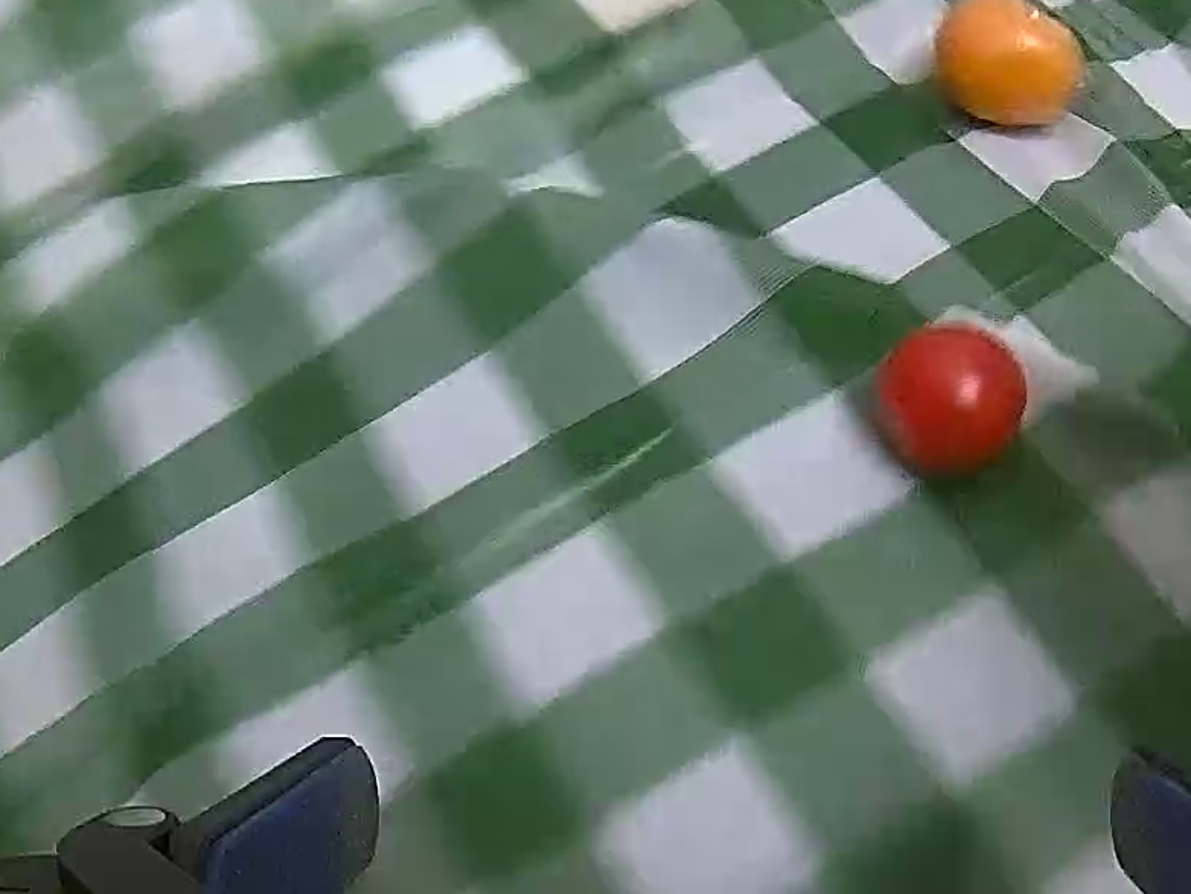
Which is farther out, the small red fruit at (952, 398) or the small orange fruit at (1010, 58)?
Of the small red fruit at (952, 398) and the small orange fruit at (1010, 58), the one farther from the camera is the small orange fruit.
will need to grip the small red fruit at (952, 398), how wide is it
The breadth of the small red fruit at (952, 398) is about 0.033 m.
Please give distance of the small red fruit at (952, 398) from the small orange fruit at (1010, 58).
A straight line from the small red fruit at (952, 398) to the small orange fruit at (1010, 58) would be 0.110 m long.
